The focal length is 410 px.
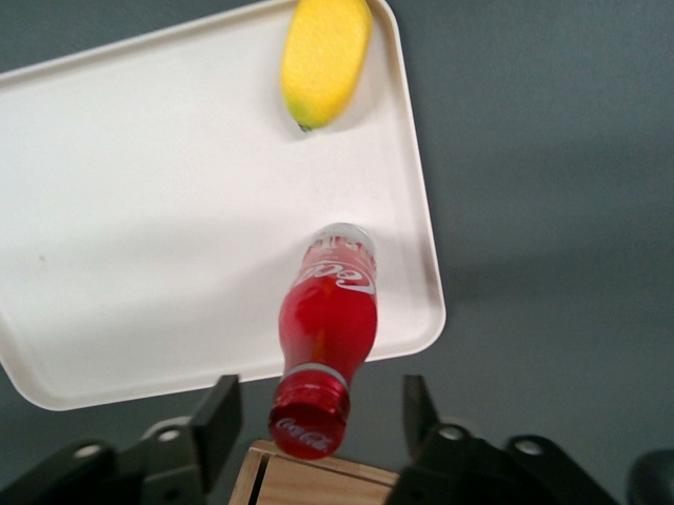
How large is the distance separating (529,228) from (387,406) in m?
0.19

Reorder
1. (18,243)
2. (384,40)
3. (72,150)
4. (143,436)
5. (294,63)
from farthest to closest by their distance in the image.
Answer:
1. (143,436)
2. (18,243)
3. (72,150)
4. (384,40)
5. (294,63)

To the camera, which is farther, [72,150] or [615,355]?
[615,355]

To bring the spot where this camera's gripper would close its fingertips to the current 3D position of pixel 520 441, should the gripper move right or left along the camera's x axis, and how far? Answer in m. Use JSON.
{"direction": "right", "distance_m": 0.053}

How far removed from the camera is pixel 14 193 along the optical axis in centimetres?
30.3

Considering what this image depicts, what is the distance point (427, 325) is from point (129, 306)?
241 mm

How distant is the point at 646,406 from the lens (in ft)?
1.10

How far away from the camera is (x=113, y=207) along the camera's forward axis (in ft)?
0.99

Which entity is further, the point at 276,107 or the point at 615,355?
the point at 615,355

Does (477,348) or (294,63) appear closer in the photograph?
(294,63)

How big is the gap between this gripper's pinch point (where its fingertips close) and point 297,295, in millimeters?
56

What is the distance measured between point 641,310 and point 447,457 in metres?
0.30

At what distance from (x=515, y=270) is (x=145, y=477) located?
0.922 feet

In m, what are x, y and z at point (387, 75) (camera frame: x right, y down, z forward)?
(0.030, -0.118, 0.268)

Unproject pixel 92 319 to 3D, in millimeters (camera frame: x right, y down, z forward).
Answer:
(-207, 55, 333)

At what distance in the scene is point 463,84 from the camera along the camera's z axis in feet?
0.88

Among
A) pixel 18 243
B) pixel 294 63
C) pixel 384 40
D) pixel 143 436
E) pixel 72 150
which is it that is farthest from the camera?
pixel 143 436

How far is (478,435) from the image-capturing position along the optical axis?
1.159ft

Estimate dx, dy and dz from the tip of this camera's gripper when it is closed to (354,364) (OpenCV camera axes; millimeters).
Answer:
(15, -6, 18)

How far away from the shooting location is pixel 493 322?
31.9cm

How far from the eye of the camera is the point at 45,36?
0.27 meters

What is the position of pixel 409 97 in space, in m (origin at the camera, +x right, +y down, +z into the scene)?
(0.045, -0.105, 0.271)

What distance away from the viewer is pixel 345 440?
0.36 metres

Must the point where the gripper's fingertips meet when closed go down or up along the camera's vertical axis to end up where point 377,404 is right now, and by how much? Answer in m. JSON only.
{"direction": "down", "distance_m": 0.077}

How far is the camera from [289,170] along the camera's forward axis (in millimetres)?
290

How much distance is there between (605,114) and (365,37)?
169 millimetres

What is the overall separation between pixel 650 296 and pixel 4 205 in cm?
49.7
